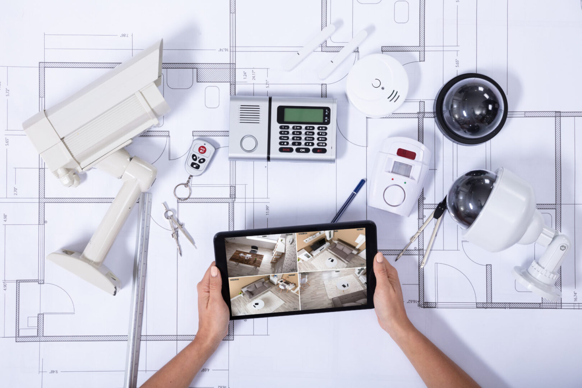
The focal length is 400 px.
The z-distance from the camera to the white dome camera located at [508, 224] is 0.506 m.
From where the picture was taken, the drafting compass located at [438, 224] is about 0.617 m away.
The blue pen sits 0.623 m from the camera.
